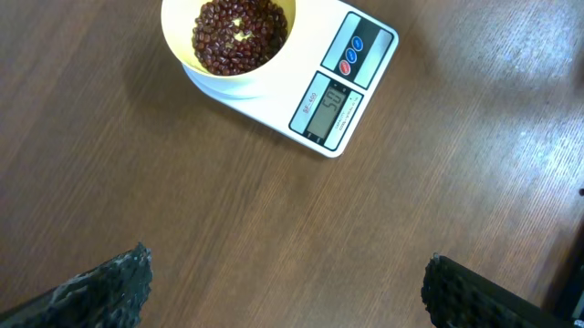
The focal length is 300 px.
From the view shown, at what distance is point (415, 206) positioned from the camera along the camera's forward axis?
0.310 meters

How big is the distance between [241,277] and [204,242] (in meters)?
0.054

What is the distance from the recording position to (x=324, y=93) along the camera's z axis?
30.6 centimetres

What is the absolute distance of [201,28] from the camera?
288mm

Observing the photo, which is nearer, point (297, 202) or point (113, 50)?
point (297, 202)

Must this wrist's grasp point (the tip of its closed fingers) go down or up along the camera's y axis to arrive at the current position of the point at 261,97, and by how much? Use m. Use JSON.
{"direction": "up", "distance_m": 0.102}

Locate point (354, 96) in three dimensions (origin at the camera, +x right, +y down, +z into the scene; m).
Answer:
(0.064, -0.071, 0.308)

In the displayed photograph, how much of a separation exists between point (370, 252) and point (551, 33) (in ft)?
1.004

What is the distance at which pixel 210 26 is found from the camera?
291 mm

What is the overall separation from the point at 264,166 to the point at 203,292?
15.1 cm

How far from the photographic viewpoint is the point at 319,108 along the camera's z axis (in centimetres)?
30.6

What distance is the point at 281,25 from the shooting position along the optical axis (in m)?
0.288

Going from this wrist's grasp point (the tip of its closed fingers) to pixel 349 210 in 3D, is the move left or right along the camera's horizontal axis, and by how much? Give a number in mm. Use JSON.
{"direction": "right", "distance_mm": 61}

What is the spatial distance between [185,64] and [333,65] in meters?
0.146

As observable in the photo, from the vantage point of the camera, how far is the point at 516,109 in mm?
312

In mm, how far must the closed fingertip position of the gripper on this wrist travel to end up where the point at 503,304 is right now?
57

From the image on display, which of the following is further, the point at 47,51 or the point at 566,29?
the point at 47,51

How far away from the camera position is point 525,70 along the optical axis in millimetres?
314

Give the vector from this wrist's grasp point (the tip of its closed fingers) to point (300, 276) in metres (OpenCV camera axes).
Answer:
(0.009, 0.084, 0.216)

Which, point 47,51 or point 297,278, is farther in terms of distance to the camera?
point 47,51

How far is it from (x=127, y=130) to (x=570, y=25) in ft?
1.645

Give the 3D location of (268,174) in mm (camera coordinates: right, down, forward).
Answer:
(-26, 11, 323)

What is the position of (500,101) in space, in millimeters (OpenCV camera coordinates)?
(222, -67, 313)

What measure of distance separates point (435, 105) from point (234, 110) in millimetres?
219

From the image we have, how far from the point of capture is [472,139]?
0.312m
